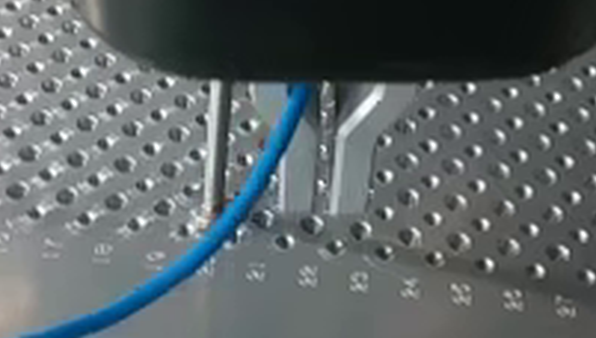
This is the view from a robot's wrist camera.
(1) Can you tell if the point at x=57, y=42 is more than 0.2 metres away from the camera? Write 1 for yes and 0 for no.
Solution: 1
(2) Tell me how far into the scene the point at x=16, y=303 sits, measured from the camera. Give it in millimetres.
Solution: 327 millimetres
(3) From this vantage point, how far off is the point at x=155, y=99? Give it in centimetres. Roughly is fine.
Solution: 40 centimetres
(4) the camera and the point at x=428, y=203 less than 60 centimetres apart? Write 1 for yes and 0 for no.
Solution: 1
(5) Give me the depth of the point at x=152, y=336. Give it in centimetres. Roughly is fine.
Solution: 32 centimetres
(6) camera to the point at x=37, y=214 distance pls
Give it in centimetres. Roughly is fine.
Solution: 35 centimetres
